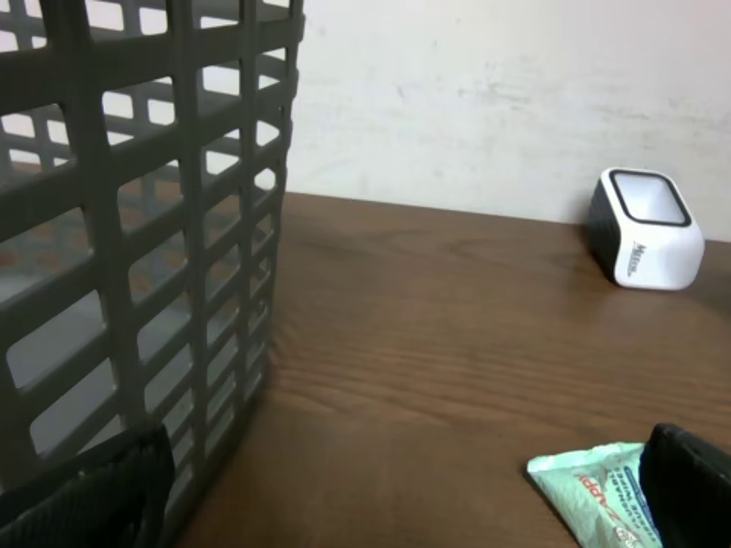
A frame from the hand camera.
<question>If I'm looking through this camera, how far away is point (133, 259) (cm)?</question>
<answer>14.2 centimetres.</answer>
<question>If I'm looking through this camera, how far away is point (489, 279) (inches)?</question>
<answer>18.9 inches.</answer>
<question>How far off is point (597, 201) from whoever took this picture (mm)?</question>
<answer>530 millimetres.</answer>
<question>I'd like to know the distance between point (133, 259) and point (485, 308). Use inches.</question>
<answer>13.6 inches.</answer>
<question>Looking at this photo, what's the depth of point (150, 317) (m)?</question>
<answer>0.158 metres.</answer>
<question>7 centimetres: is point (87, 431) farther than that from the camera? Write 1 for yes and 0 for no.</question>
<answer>1</answer>
